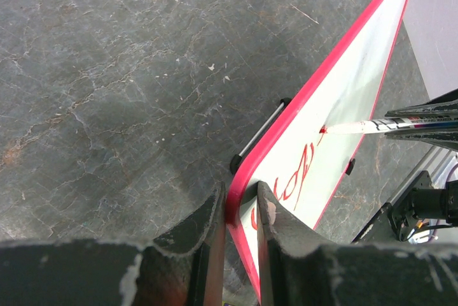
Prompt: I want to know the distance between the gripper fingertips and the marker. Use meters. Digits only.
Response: 0.131

